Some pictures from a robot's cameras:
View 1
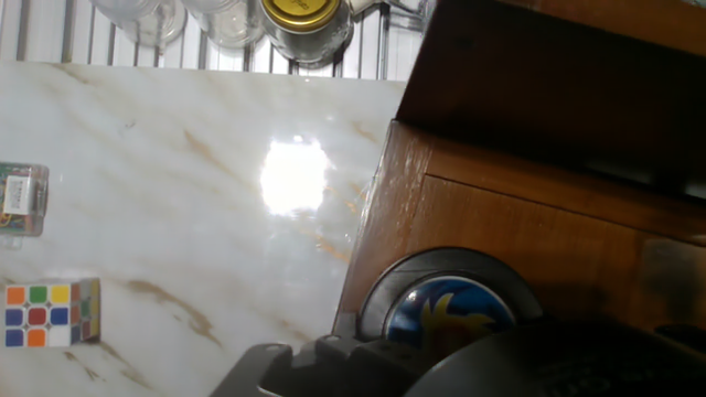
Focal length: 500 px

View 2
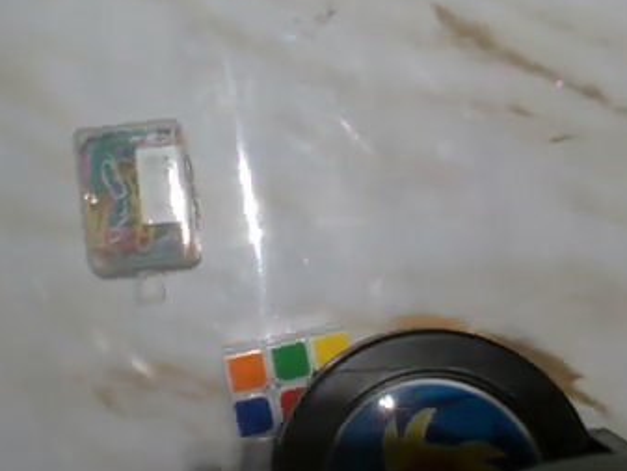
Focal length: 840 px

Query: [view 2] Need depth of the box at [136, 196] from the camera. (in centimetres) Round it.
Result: 39 cm
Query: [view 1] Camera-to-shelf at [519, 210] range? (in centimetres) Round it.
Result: 23 cm
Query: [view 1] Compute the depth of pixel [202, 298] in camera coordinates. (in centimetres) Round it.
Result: 49 cm
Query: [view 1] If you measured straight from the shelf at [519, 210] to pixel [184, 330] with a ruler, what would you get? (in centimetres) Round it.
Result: 38 cm
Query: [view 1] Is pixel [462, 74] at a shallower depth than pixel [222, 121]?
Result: Yes
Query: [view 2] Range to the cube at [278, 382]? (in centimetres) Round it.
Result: 36 cm
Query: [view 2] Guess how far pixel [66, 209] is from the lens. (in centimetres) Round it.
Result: 40 cm
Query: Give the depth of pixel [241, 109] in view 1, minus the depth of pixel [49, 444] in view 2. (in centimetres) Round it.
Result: 11 cm
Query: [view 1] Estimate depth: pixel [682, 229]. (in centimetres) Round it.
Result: 23 cm
